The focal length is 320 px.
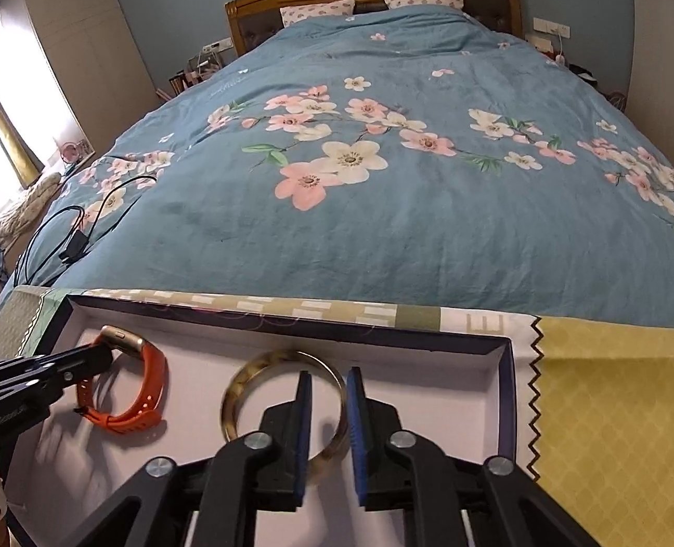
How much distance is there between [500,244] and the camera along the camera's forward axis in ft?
0.919

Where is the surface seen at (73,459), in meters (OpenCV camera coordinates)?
(-0.174, 0.117, 0.127)

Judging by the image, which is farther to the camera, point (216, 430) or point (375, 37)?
point (375, 37)

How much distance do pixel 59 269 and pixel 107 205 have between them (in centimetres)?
18.9

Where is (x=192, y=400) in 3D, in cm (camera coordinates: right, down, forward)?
(-7.7, 6.7, 14.8)

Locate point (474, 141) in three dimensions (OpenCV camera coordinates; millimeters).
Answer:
(222, -218, 452)

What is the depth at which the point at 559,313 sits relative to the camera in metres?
0.246

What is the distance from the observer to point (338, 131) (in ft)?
1.463

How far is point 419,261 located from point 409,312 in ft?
0.493

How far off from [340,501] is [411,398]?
0.056 m

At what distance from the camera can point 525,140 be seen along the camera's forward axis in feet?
1.488

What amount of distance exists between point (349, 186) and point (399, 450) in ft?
1.046

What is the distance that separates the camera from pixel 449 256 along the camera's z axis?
290mm

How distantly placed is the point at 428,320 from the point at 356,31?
158.2cm

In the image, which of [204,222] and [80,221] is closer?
[204,222]

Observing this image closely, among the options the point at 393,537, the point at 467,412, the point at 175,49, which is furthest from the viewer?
the point at 175,49

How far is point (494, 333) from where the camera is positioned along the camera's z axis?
0.452 ft

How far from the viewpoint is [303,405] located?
3.68 inches

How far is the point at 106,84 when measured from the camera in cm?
163.1

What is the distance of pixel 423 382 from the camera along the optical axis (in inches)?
5.39

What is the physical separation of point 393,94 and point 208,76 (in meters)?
1.952

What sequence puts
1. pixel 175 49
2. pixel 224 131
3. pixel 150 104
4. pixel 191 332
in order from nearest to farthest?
pixel 191 332 < pixel 224 131 < pixel 175 49 < pixel 150 104

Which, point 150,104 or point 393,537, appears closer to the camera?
point 393,537
